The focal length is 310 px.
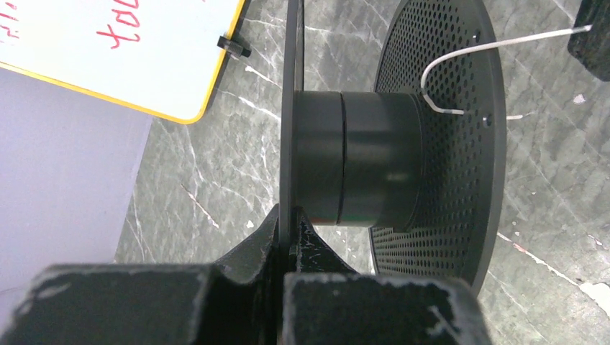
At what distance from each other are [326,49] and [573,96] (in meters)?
0.222

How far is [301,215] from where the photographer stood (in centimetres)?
12.7

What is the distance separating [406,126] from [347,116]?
31 mm

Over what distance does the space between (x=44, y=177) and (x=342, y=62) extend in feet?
1.572

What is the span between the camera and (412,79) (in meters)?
0.173

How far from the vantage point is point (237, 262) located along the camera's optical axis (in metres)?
0.080

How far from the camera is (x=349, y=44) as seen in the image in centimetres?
32.4

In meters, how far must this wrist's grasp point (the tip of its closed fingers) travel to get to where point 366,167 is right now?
0.044

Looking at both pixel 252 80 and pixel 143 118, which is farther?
pixel 143 118

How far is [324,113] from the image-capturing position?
0.169 meters

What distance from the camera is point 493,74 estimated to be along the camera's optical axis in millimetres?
97

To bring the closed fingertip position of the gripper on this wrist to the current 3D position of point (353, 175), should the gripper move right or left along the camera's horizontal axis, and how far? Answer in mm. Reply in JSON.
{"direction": "right", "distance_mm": 31}

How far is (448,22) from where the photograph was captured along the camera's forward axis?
5.13 inches

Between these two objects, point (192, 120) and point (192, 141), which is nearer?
point (192, 120)

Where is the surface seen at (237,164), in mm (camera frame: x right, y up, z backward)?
(-93, 13, -431)

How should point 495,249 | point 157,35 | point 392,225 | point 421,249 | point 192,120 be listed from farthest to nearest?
point 192,120 → point 157,35 → point 495,249 → point 392,225 → point 421,249

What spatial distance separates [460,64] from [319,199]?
8.8 cm

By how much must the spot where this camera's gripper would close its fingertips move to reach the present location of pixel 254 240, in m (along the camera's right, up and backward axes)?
(-0.010, -0.004, 0.051)

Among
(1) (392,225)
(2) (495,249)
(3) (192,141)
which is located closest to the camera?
(1) (392,225)

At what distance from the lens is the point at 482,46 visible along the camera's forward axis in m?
0.104

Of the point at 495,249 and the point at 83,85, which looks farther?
the point at 83,85

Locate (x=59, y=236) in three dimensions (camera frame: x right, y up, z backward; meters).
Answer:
(-0.440, -0.112, -0.551)

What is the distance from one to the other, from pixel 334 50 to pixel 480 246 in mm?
283

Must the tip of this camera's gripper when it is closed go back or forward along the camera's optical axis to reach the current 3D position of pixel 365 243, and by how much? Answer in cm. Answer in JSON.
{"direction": "forward", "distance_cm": 18.5}

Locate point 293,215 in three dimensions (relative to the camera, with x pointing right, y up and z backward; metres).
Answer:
(-0.004, -0.016, -0.123)

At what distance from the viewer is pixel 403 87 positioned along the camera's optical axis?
186 millimetres

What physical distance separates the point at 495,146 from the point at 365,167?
0.069 metres
